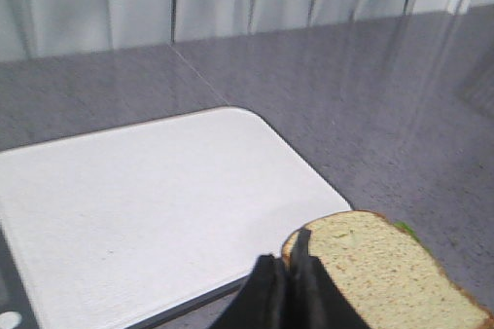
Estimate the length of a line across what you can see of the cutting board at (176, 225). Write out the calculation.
Real size: about 30.6 cm
Edge pixels: (8, 260), (337, 193)
Size in pixels = sqrt((337 - 8)^2 + (260 - 193)^2) = 336 px
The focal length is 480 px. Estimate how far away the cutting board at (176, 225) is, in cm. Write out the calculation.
Distance = focal length * real size / size in pixels = 480 * 30.6 / 336 = 43.7 cm
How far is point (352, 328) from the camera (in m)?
0.085
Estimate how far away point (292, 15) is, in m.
0.836
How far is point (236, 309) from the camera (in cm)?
9.1
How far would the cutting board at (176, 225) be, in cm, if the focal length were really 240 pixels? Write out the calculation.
Distance = focal length * real size / size in pixels = 240 * 30.6 / 336 = 21.9 cm
